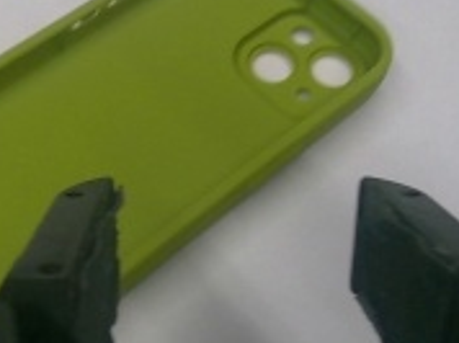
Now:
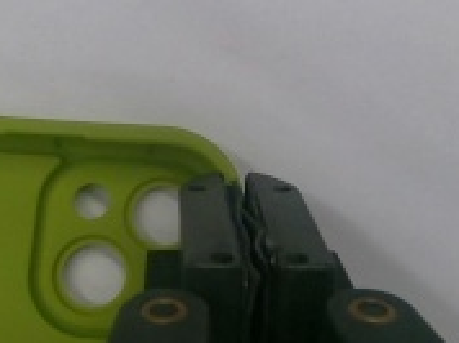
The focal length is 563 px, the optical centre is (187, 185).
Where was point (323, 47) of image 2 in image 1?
[422, 9]
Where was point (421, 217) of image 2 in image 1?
out of view
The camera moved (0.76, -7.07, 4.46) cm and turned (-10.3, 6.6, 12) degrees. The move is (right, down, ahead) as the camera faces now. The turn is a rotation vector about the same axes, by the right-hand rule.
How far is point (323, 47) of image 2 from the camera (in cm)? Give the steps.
In image 1: (422, 9)
Lens distortion: small
Corrected for the turn = (422, 9) rotated by (10.3, -6.6, -12) degrees = (312, -142)
Disparity in y = -142 - 47 = -189 px
Pixels from centre = -142 - 185 = -327 px
Depth = (focal length * move down - pixels from centre * move ahead) / disparity = (563 * (-7.07) - (-327) * 4.46) / (-189) = (-3980.41 - (-1458.42)) / (-189) = -2521.99 / (-189) = 13.3 cm
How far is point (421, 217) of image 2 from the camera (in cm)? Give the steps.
In image 1: out of view, so can't triangulate
Depth by eye ≈ 12.2 cm
